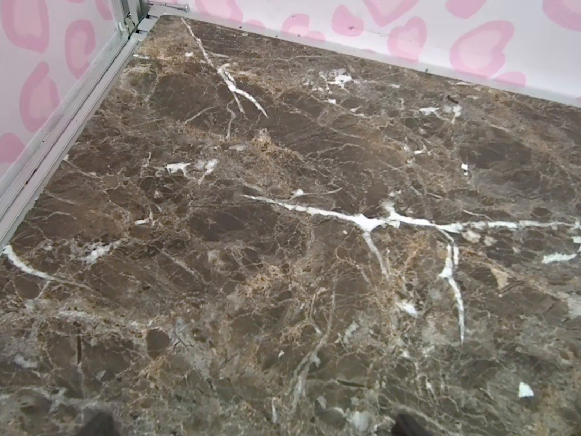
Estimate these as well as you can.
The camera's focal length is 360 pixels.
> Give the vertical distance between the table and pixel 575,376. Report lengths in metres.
Around 0.000 m.
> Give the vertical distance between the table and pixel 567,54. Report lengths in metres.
Around 0.023 m.
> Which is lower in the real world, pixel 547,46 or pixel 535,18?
Pixel 547,46.
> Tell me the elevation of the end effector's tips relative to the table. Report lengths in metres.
Around 0.129 m.
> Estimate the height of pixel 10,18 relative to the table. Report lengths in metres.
Around 0.049 m.
